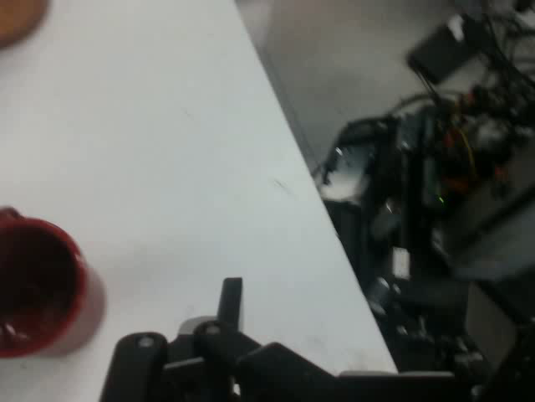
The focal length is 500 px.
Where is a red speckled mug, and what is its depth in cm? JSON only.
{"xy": [51, 292], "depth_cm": 45.2}
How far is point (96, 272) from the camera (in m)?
0.460
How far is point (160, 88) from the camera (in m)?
0.544
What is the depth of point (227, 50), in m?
0.567
